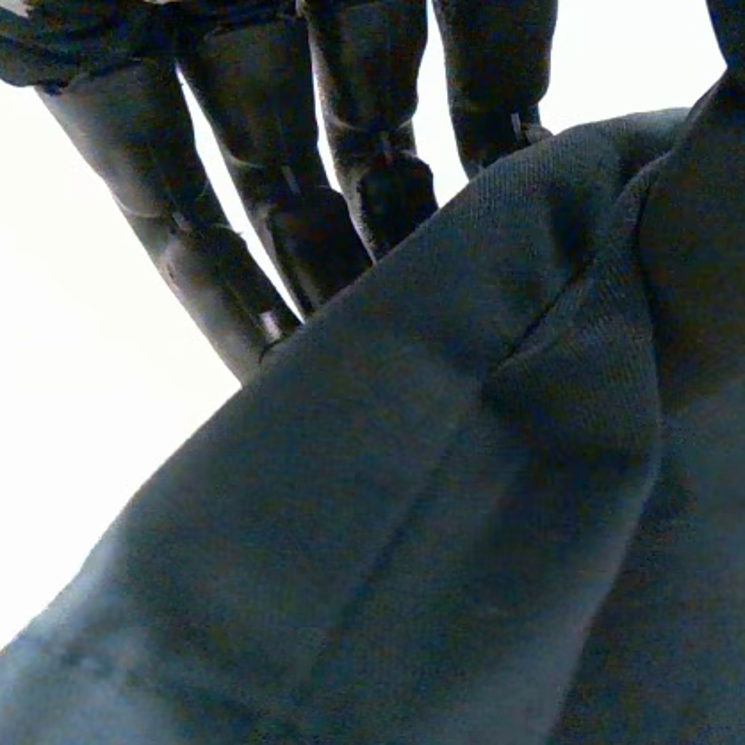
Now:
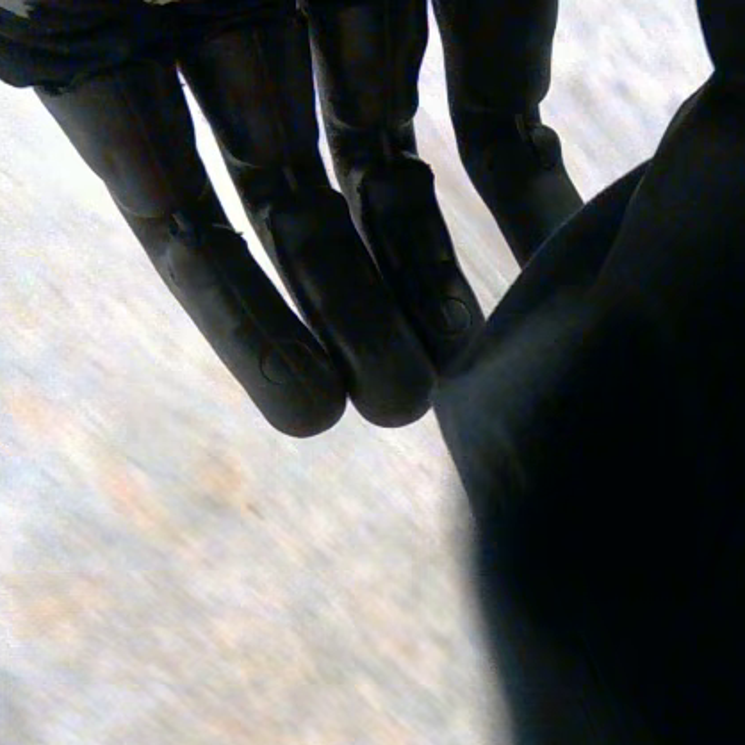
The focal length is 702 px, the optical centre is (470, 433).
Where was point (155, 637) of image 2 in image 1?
out of view
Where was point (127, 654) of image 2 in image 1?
out of view
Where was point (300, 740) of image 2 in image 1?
out of view
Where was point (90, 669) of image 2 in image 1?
out of view
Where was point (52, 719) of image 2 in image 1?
out of view
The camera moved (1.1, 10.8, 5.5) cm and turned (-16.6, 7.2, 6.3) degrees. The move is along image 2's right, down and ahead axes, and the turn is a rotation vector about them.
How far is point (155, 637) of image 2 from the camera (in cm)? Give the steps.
Same point in image 1: out of view, so can't triangulate
Depth ≈ 47.2 cm
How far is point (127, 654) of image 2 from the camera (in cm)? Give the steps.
Same point in image 1: out of view, so can't triangulate
Depth ≈ 46.8 cm
